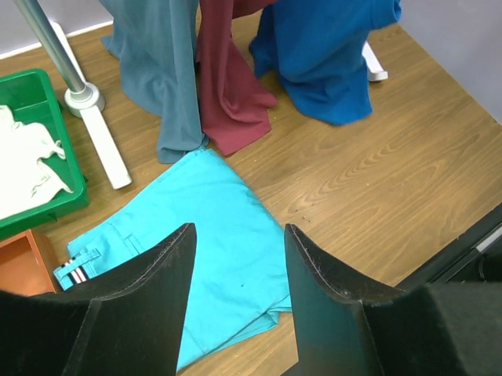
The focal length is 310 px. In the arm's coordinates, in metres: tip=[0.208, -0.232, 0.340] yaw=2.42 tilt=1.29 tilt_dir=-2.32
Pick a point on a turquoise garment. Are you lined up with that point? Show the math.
Turquoise garment: pixel (239, 291)
Spot straight below the gripper: (226, 293)
Error right in the picture ≈ 0.019 m
Error up in the picture ≈ 0.002 m
Picture right, in the arm's axes = (cos(yaw), sin(yaw)) = (cos(2.42), sin(2.42)) = (-0.751, 0.661)
Picture up, in the arm's axes = (-sin(yaw), cos(yaw)) = (-0.661, -0.751)
Move = error right × picture right + error up × picture up = 0.019 × (-0.751, 0.661) + 0.002 × (-0.661, -0.751) = (-0.016, 0.011) m
Target = tip + move = (0.208, -0.232) + (-0.016, 0.011) = (0.192, -0.221) m
Distance to move = √((-0.016)² + 0.011²) = 0.019 m
Lined up (within 0.02 m)? 0.019 < 0.02, so yes
